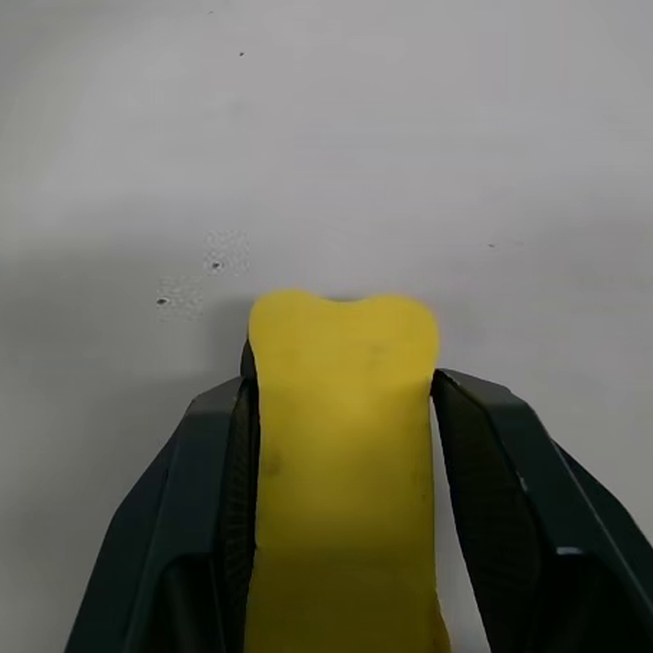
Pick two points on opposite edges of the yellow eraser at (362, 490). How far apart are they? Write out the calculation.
Real size: about 2.7 cm
Endpoints: (258, 490), (432, 490)
Size in the image = 432 - 258 = 174 px
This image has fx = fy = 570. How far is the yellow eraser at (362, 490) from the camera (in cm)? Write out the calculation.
Depth = focal length * real size / size in the image = 570 * 2.7 / 174 = 8.8 cm
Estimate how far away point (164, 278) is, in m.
0.124
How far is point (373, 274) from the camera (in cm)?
12.5
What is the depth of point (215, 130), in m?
0.143
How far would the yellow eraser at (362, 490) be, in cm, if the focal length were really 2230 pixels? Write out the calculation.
Depth = focal length * real size / size in the image = 2230 * 2.7 / 174 = 34.6 cm
